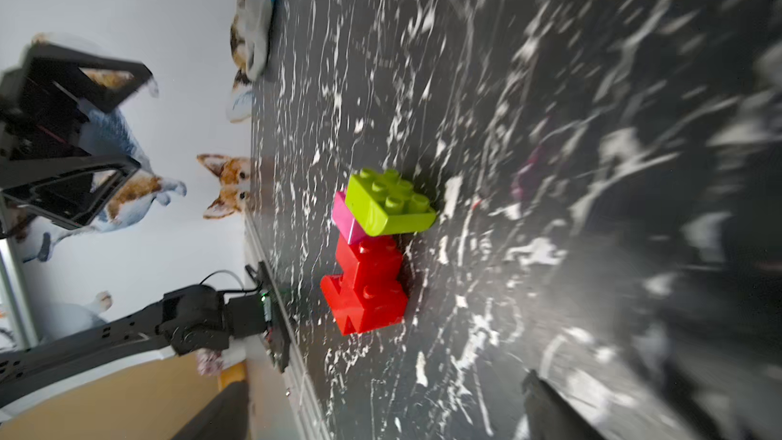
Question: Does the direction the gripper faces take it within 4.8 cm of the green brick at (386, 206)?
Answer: Yes.

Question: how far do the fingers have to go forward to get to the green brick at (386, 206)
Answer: Around 8.4 cm to go.

